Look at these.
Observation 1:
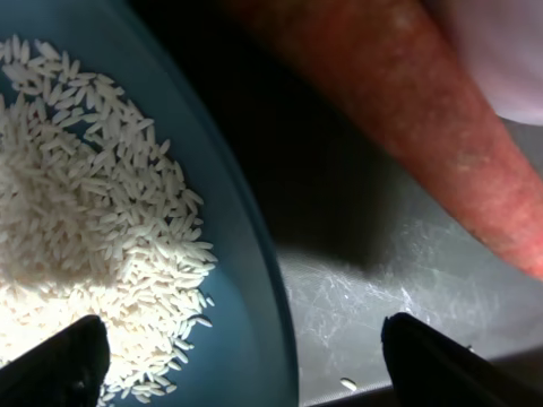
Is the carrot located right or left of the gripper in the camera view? right
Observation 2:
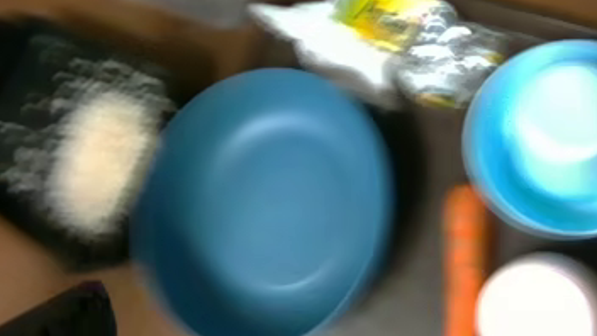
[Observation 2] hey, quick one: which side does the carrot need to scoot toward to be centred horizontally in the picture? left
